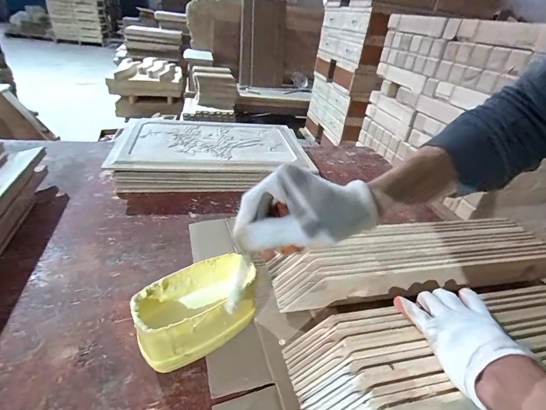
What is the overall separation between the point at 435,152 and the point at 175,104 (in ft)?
8.822

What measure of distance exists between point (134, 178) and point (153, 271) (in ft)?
0.868

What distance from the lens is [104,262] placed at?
51.6 centimetres

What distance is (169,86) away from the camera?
2.649 m

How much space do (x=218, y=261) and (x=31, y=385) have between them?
9.47 inches

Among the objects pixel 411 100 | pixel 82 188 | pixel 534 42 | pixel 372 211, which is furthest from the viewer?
pixel 411 100

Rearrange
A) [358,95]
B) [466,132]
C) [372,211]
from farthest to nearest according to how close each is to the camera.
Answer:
[358,95], [466,132], [372,211]

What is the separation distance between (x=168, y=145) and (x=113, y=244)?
315 millimetres

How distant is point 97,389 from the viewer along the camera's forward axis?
350 millimetres

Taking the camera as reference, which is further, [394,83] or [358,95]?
[358,95]

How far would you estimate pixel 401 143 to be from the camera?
1638mm

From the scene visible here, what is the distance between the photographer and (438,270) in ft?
1.628

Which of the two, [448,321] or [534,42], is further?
[534,42]

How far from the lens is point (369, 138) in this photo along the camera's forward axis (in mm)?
1926

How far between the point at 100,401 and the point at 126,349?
0.064 meters

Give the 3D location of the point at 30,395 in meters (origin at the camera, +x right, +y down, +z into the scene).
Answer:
(-0.259, 0.204, 0.335)

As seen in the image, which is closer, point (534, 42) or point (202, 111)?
point (534, 42)

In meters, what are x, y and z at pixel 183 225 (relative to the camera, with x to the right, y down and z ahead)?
(-0.180, 0.042, 0.627)

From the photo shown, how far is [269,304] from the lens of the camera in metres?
0.483

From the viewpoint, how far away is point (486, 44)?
3.807ft

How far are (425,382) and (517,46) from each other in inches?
47.74

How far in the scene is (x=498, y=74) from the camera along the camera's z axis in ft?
3.691

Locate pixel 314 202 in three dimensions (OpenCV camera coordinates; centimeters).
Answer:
(3.7, -0.2, 27.5)
